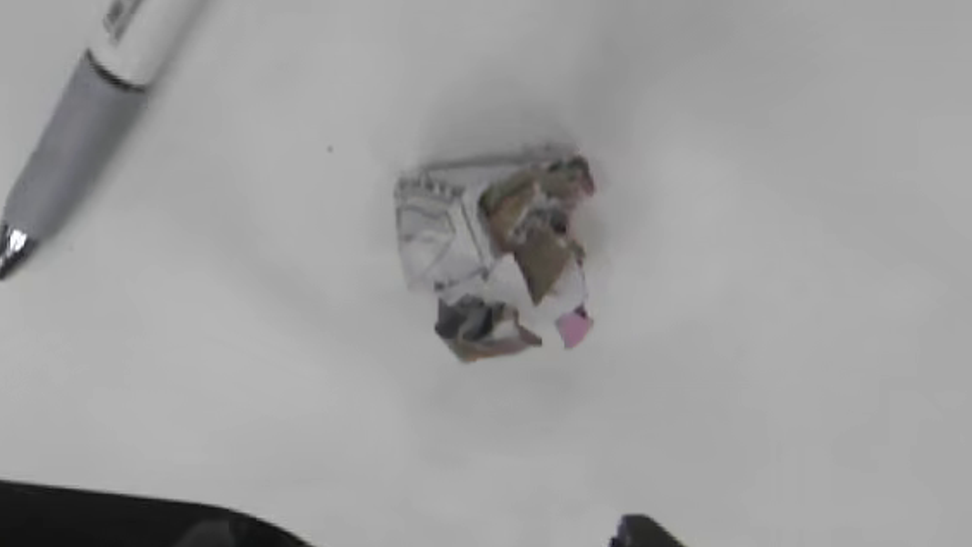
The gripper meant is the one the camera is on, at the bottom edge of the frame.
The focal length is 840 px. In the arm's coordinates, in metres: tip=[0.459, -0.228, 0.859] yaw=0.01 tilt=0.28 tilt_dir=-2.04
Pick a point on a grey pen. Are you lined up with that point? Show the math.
Grey pen: pixel (148, 19)
Going straight down, the gripper lands at: (447, 332)
Error right in the picture ~ -0.052 m
Error up in the picture ~ 0.052 m
Picture right, in the arm's axes = (cos(yaw), sin(yaw)) = (cos(0.01), sin(0.01)) = (1.000, 0.010)
Picture up, in the arm's axes = (-sin(yaw), cos(yaw)) = (-0.010, 1.000)
Move = error right * picture right + error up * picture up = -0.052 * (1.000, 0.010) + 0.052 * (-0.010, 1.000) = (-0.053, 0.051) m
New position = tip + move = (0.459, -0.228) + (-0.053, 0.051) = (0.406, -0.177) m
Distance to move = sqrt((-0.053)**2 + 0.051**2) = 0.074 m
Lined up (within 0.02 m)? 0.074 >= 0.02, so no
